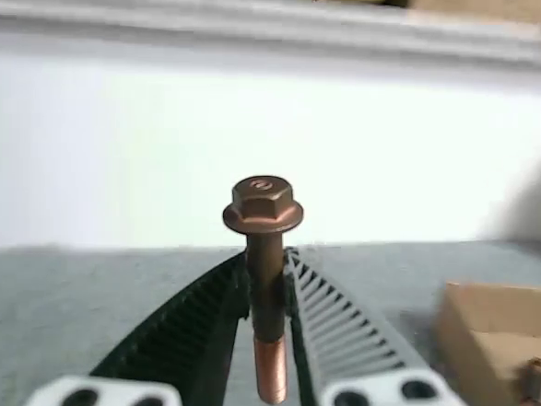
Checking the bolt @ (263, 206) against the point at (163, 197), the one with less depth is the bolt @ (263, 206).
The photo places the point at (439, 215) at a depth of 55 cm.
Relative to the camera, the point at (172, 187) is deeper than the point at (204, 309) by 34 cm.
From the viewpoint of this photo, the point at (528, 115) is 52 cm away.
